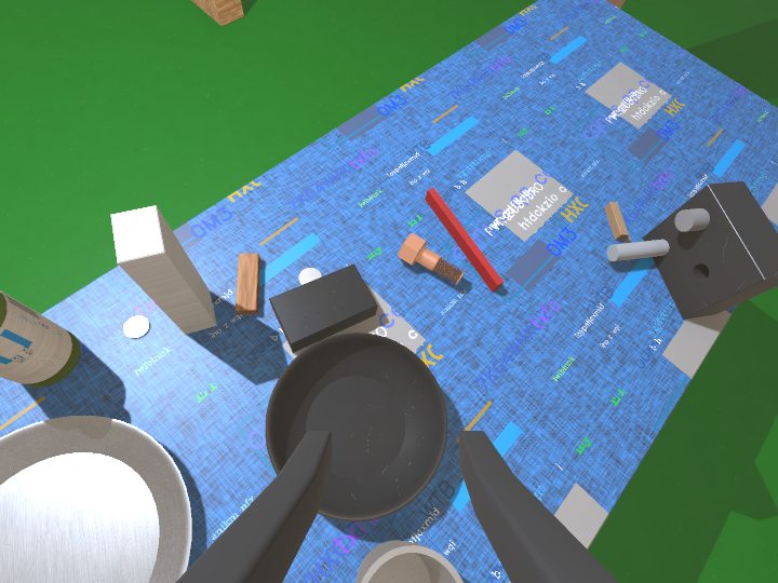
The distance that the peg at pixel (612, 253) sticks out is 2.7 inches.
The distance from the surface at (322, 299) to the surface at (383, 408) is 4.9 inches.
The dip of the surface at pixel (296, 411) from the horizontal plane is 35 degrees.
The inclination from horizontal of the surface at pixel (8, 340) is 90 degrees.
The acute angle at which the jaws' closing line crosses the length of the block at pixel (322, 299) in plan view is 28 degrees.
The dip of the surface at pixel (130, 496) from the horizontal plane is 0 degrees.
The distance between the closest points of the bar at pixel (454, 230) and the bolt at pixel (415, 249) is 0.9 inches.
